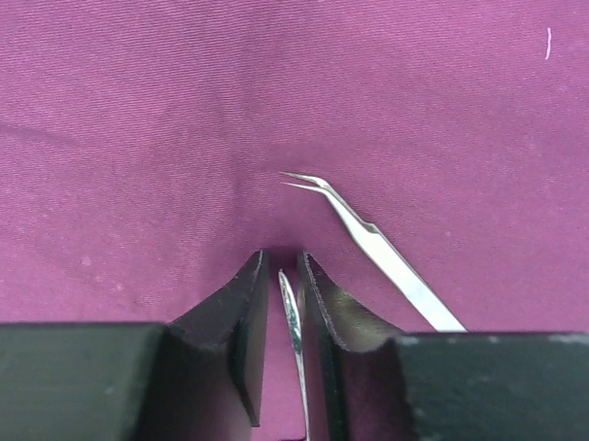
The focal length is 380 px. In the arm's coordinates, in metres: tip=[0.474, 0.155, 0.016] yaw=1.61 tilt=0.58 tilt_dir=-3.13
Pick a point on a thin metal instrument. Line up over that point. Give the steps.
Thin metal instrument: at (365, 234)
Where the gripper would land: (282, 258)
Offset right in the image: about 0.031 m
Offset up in the image: about 0.011 m
Image right, in the arm's axes = (cos(yaw), sin(yaw)) = (cos(1.61), sin(1.61)) = (-0.039, 0.999)
Image up, in the arm's axes = (-sin(yaw), cos(yaw)) = (-0.999, -0.039)
Move = offset right * image right + offset up * image up = 0.031 * (-0.039, 0.999) + 0.011 * (-0.999, -0.039) = (-0.012, 0.031) m
Target = tip + move = (0.474, 0.155) + (-0.012, 0.031) = (0.462, 0.186) m
Length of the move = sqrt((-0.012)^2 + 0.031^2) = 0.033 m
Lined up before moving (within 0.02 m)? 0.033 >= 0.02, so no
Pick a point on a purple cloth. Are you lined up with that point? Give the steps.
Purple cloth: at (140, 105)
Where the gripper would land: (282, 258)
Offset right in the image: about -0.048 m
Offset up in the image: about 0.058 m
Image right, in the arm's axes = (cos(yaw), sin(yaw)) = (cos(1.61), sin(1.61)) = (-0.039, 0.999)
Image up, in the arm's axes = (-sin(yaw), cos(yaw)) = (-0.999, -0.039)
Move = offset right * image right + offset up * image up = -0.048 * (-0.039, 0.999) + 0.058 * (-0.999, -0.039) = (-0.056, -0.050) m
Target = tip + move = (0.474, 0.155) + (-0.056, -0.050) = (0.418, 0.105) m
Length of the move = sqrt((-0.056)^2 + (-0.050)^2) = 0.075 m
Lined up (within 0.02 m)? 0.075 >= 0.02, so no
